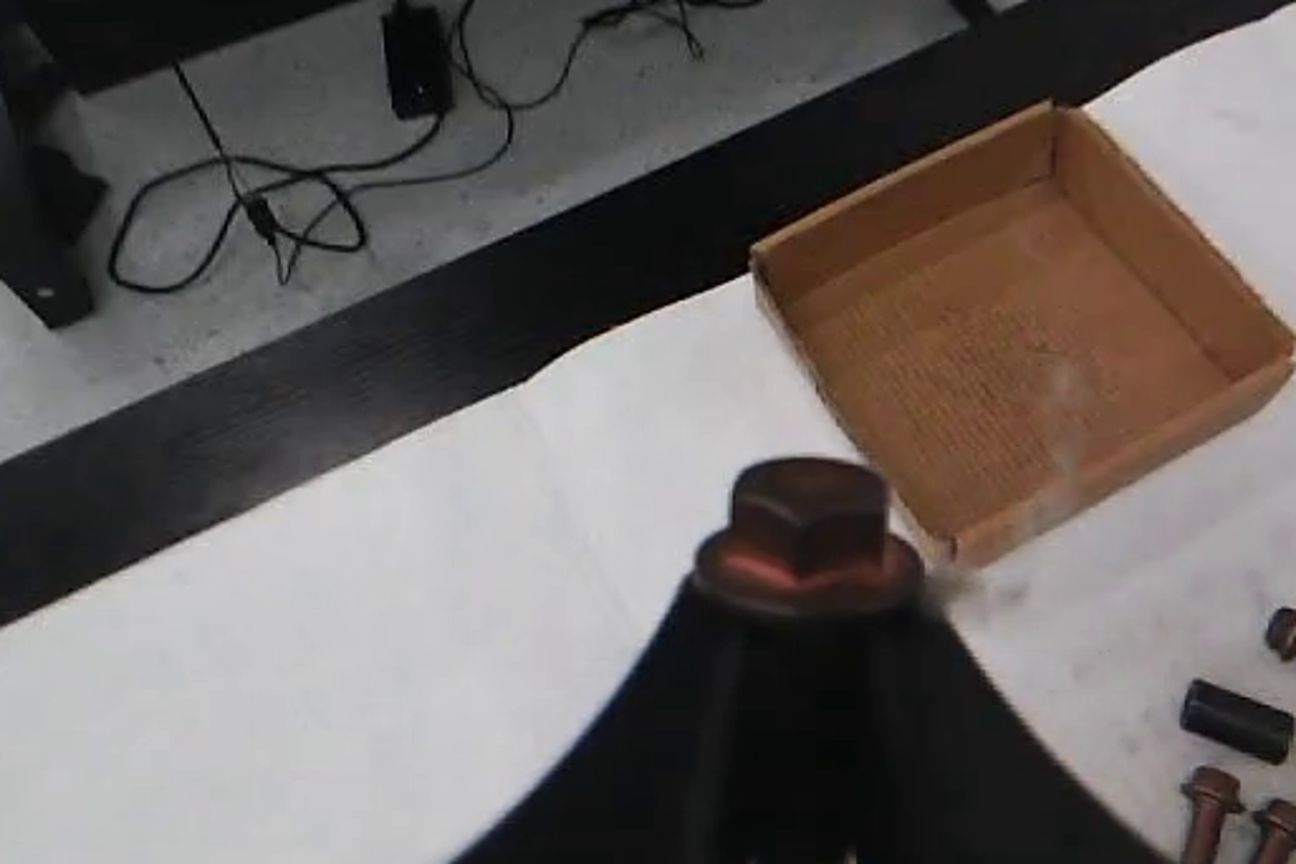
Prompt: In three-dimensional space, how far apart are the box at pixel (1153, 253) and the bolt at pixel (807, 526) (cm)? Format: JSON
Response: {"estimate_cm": 44.6}

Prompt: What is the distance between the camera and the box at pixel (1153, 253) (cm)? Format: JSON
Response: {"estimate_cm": 52.0}

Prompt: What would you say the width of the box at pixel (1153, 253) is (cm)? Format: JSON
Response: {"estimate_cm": 16.2}

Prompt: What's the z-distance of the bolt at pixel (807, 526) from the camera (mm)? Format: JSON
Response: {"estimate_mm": 103}

